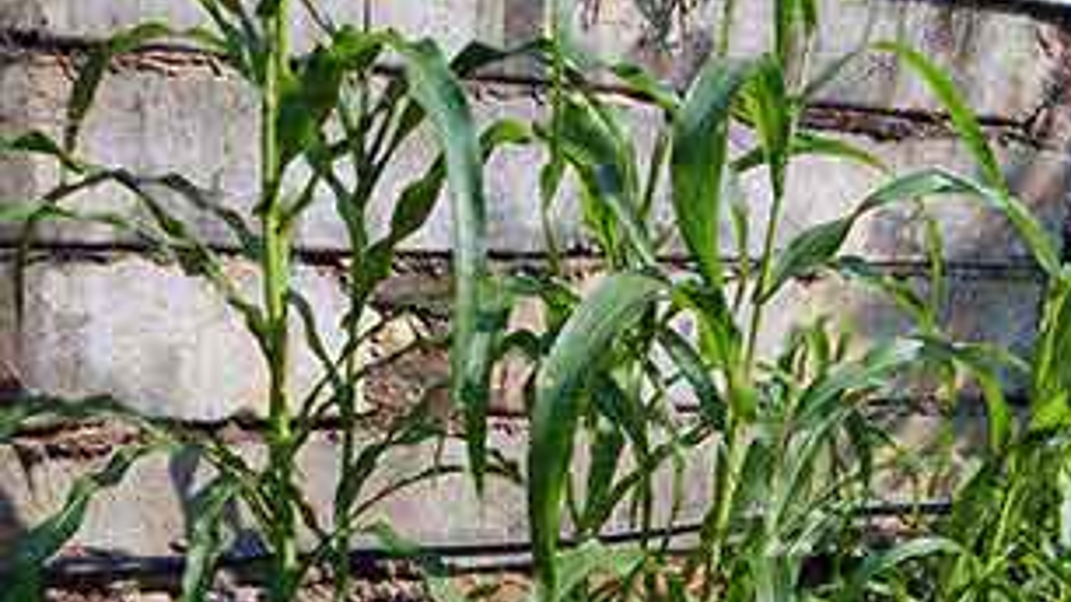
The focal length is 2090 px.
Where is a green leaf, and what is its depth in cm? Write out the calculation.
Location: (463, 218)
Endpoints: (432, 43), (477, 474)
Span in the image = sqrt((477 - 432)^2 + (474 - 43)^2) = 433 px
Actual span: about 41.0 cm
Depth = focal length * actual span / span in the image = 2090 * 41.0 / 433 = 197.9 cm
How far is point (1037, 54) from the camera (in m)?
3.70
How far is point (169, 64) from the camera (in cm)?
296.5
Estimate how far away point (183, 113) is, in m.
2.99
